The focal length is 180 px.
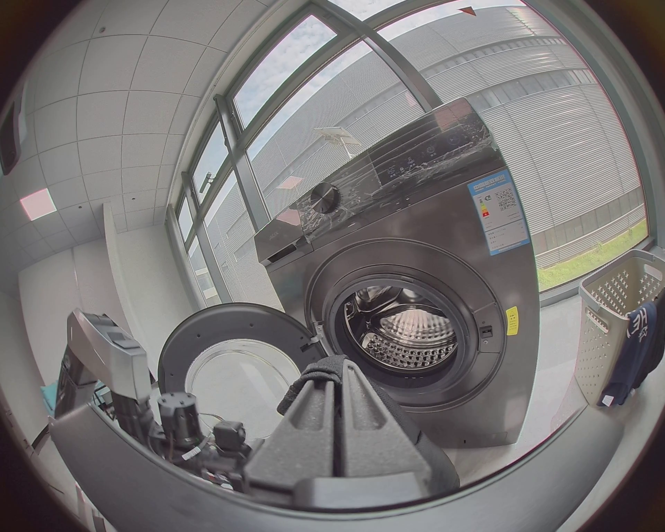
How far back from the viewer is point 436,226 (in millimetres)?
246

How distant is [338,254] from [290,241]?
0.408 ft

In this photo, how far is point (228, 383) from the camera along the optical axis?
327 millimetres

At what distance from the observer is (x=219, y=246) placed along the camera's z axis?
7.225 feet

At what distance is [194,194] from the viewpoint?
2.295m

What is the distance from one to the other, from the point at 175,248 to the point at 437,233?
4.160 m

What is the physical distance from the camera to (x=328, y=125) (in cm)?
103.2

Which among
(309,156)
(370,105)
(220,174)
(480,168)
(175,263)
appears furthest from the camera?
(175,263)

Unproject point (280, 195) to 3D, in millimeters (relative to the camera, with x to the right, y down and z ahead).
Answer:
(-444, -586, 1414)

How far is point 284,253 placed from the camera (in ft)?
1.441

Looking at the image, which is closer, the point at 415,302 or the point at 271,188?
the point at 415,302

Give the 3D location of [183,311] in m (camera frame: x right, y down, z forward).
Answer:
(-2.895, 0.891, 2.803)

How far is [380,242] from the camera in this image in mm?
306

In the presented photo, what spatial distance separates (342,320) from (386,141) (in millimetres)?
413

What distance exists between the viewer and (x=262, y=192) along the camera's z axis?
1524 millimetres

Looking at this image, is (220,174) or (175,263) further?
(175,263)

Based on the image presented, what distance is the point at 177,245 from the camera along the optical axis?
275.0 centimetres

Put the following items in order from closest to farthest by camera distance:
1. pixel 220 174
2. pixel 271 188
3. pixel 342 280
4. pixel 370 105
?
pixel 342 280
pixel 370 105
pixel 271 188
pixel 220 174

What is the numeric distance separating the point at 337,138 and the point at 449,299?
3.857 ft

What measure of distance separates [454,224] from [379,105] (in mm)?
1076

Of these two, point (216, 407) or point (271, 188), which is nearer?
point (216, 407)

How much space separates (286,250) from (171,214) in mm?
4006

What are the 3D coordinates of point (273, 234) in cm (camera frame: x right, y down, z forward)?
(-15.3, -7.9, 44.5)
